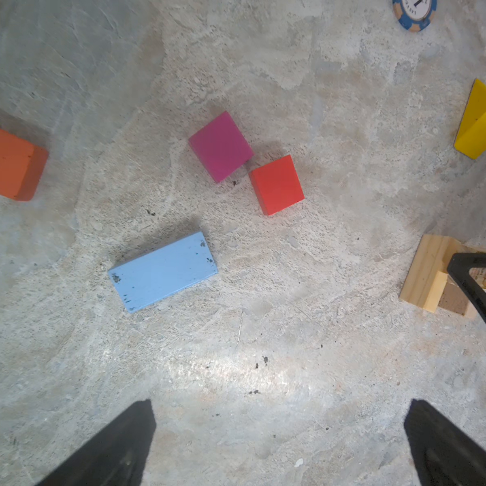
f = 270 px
Q: From the gripper's perspective, how far above or below its aim is the light blue brick @ (163, 271)? [cm]
A: 0.3 centimetres up
Q: How much do the fingers need to go left or right to get in line with the light blue brick @ (163, 271)? [cm]
A: 7.3 centimetres to the left
Q: distance from camera to the light blue brick @ (163, 271)? [cm]
A: 17.4 centimetres
